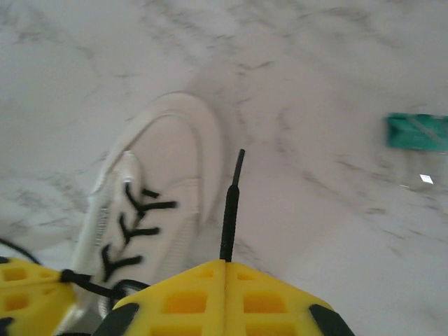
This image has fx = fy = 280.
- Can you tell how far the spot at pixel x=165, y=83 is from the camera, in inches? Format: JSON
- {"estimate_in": 9.3}
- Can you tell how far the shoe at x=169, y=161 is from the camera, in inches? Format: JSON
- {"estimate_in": 7.2}
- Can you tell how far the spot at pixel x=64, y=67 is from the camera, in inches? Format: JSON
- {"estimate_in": 9.7}
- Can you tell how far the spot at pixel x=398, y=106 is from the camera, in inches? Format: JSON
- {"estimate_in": 8.6}
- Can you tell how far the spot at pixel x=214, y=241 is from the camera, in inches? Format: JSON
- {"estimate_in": 8.8}
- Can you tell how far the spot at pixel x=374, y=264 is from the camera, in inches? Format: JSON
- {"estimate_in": 8.3}
